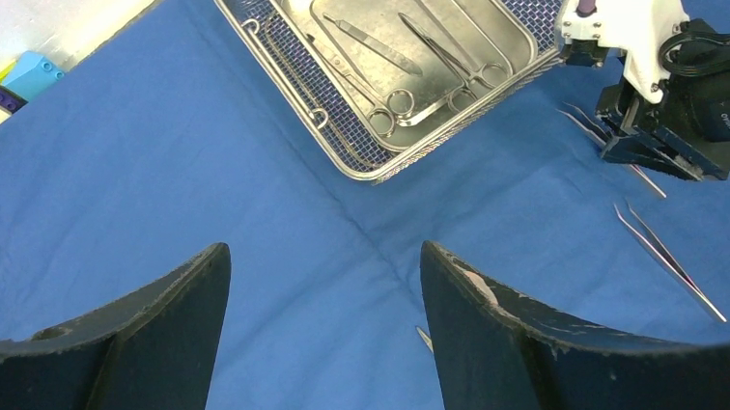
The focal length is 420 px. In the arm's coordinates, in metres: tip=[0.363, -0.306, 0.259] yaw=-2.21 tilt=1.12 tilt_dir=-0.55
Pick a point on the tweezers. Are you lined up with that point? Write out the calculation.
Tweezers: at (648, 239)
Where the gripper would land, going straight down: (372, 278)
Offset right in the image ≈ 0.232 m
Offset up in the image ≈ 0.028 m
Image right, in the arm's axes = (cos(yaw), sin(yaw)) = (cos(-2.21), sin(-2.21)) = (-0.597, -0.803)
Image up, in the arm's axes = (-sin(yaw), cos(yaw)) = (0.803, -0.597)
Move = offset right * image right + offset up * image up = 0.232 * (-0.597, -0.803) + 0.028 * (0.803, -0.597) = (-0.116, -0.203) m
Goal = tip + move = (0.363, -0.306) + (-0.116, -0.203) = (0.247, -0.509) m
Distance to move = sqrt((-0.116)^2 + (-0.203)^2) = 0.234 m
Lined up (within 0.02 m)? 0.234 >= 0.02, so no
